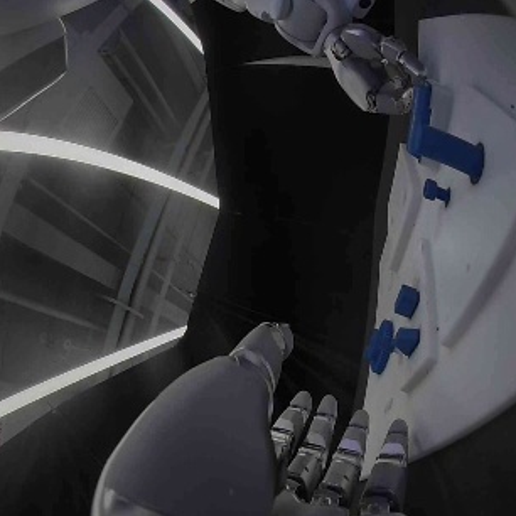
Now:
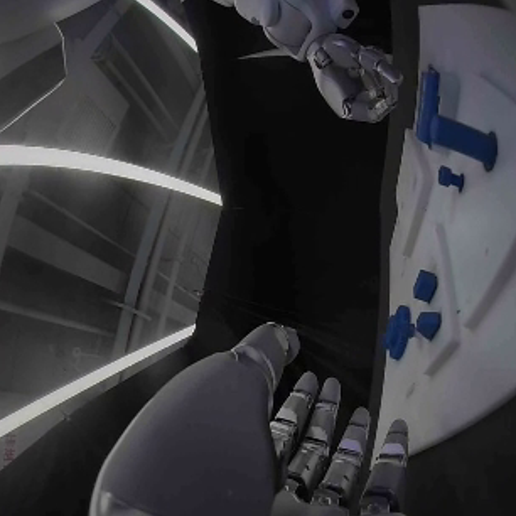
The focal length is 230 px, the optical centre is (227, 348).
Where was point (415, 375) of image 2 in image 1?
[393, 391]
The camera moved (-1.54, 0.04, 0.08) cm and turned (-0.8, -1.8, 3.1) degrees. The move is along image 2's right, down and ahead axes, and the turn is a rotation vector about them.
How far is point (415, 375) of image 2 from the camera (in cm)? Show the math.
In image 1: (393, 391)
Lens distortion: too large to triangulate
Estimated depth ≈ 16.5 cm
